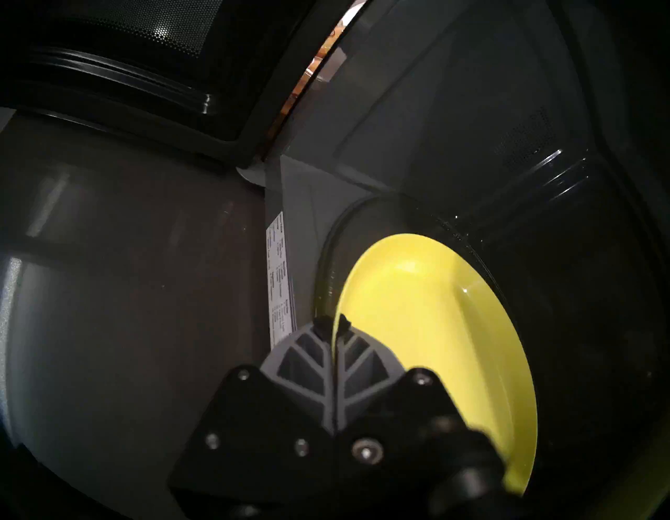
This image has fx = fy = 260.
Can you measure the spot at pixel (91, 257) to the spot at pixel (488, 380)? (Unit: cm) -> It comes to 29.5 centimeters.
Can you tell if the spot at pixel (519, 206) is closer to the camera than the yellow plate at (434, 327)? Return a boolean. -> false
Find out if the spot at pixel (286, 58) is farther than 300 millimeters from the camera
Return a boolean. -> false
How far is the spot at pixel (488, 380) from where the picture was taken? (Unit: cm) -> It's roughly 18.6 centimeters from the lens.
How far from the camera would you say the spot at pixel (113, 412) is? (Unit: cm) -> 10.6 centimeters.
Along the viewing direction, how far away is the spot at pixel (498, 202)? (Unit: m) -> The camera is 0.330 meters from the spot at pixel (498, 202).
